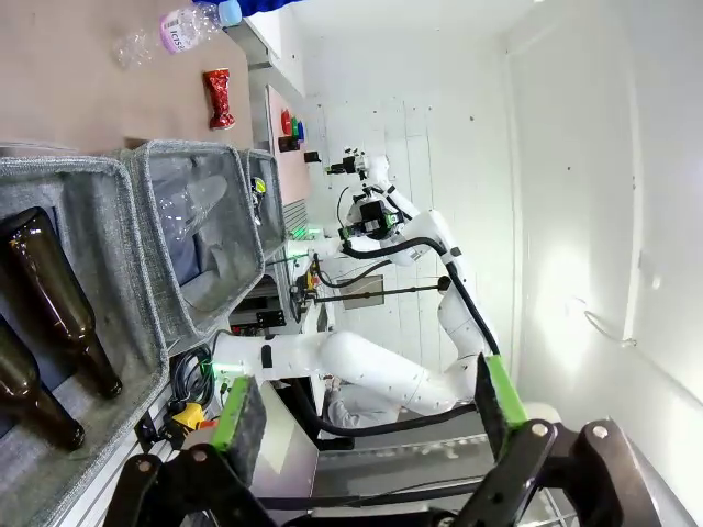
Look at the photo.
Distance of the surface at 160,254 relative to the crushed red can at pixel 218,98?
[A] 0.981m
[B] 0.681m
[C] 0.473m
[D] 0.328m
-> C
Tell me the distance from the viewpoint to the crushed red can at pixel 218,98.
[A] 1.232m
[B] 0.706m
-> B
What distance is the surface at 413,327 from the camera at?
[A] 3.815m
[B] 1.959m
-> A
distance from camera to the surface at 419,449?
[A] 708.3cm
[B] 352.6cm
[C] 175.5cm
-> B
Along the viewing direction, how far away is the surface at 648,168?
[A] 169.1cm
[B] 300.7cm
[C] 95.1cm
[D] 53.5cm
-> A
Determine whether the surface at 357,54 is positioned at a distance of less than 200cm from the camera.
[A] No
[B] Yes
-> A
